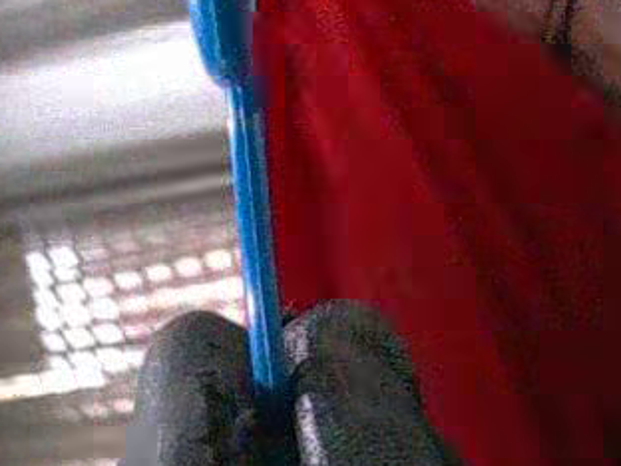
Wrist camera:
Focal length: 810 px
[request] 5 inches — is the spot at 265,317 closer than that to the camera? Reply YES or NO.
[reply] YES
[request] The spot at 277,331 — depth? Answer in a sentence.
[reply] Judging by eye, the spot at 277,331 is 3 inches from the camera.
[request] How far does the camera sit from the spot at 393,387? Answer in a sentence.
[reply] The camera is separated from the spot at 393,387 by 3 inches.
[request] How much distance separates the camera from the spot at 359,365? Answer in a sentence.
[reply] The spot at 359,365 has a depth from the camera of 3 inches.
